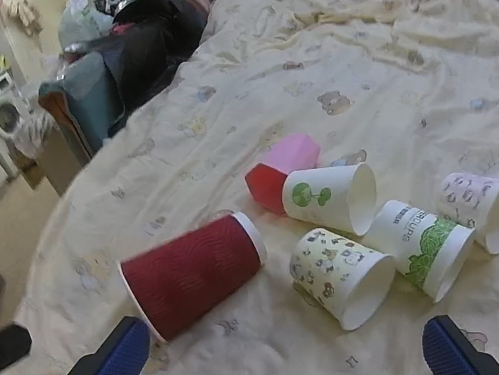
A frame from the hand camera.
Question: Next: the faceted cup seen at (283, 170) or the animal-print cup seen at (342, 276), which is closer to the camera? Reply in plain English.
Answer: In the depth comparison of the faceted cup seen at (283, 170) and the animal-print cup seen at (342, 276), the closer one is the animal-print cup.

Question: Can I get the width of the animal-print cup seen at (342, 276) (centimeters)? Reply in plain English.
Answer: Side to side, the width of the animal-print cup seen at (342, 276) is about 5.8 centimetres.

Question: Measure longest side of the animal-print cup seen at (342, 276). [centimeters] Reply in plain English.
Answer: End to end, the animal-print cup seen at (342, 276) spans about 8.7 centimetres.

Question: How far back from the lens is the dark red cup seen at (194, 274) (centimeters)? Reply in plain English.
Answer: The estimated depth of the dark red cup seen at (194, 274) from the camera is 27.4 centimetres.

